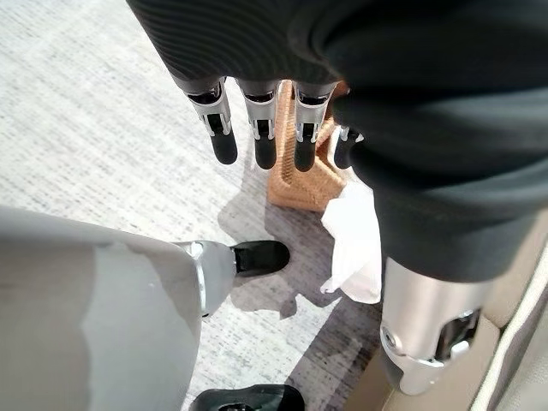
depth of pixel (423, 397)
0.313 m

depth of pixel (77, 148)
0.516 m

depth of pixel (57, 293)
0.087 m

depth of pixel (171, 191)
0.531 m

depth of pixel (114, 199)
0.510 m

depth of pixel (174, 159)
0.543 m

